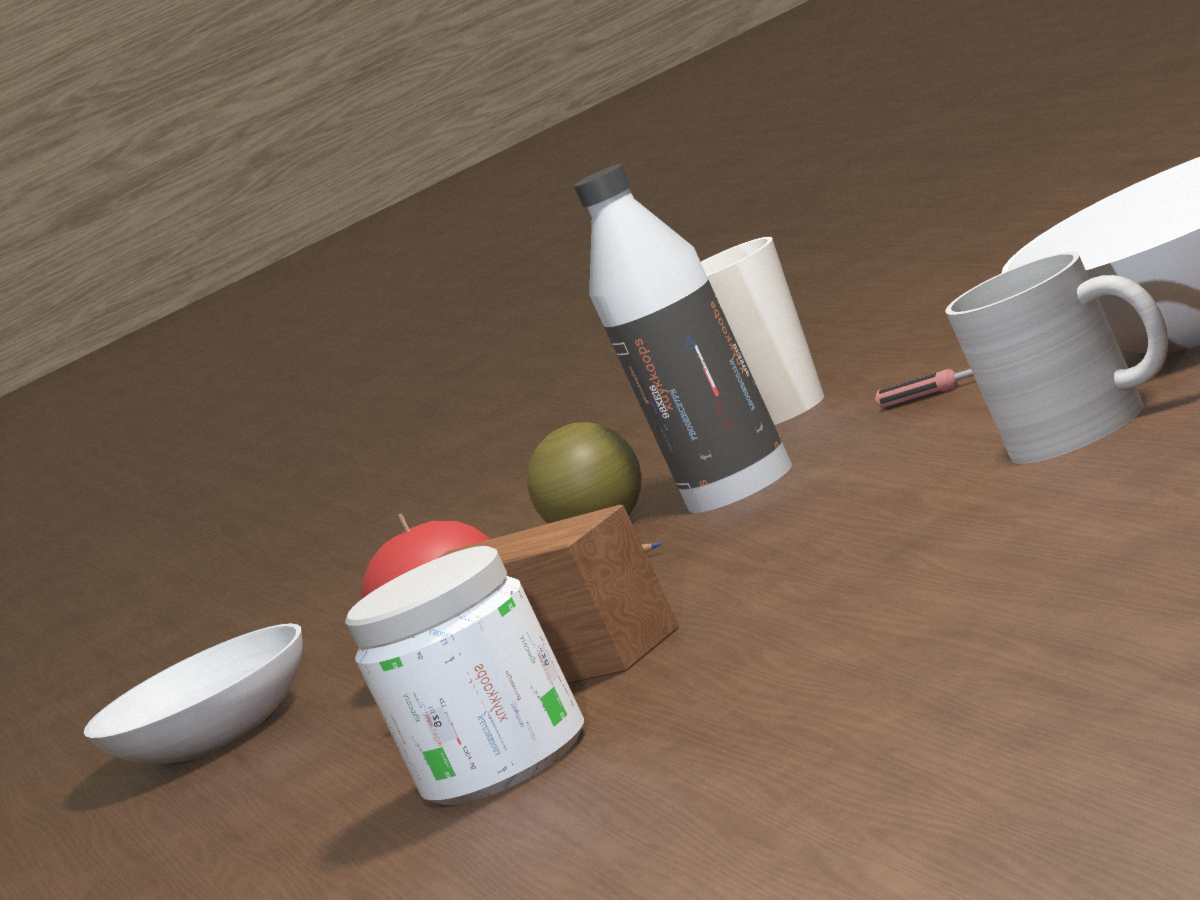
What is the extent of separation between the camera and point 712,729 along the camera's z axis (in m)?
1.57

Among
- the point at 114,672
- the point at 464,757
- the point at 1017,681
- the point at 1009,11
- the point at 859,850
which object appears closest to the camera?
the point at 859,850

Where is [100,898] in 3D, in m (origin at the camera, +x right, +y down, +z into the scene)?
(-0.250, 0.224, 1.769)

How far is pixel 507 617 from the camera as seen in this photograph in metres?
1.62

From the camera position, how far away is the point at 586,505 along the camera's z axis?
6.662ft

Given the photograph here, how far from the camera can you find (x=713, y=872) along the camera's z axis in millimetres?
1383

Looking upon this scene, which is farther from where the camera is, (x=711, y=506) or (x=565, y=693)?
(x=711, y=506)

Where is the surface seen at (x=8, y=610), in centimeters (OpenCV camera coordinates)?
(-46.1, 12.5, 275.8)

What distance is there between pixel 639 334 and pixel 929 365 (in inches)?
8.70

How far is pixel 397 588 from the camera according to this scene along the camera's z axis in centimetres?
165.8

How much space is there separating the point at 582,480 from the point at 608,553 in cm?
28.4

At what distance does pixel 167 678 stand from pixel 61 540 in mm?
957

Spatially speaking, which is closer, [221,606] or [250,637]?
[250,637]

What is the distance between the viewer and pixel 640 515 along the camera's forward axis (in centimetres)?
206.7

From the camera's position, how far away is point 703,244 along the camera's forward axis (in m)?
2.98

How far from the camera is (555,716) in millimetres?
1635

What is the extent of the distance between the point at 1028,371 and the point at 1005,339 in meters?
0.02
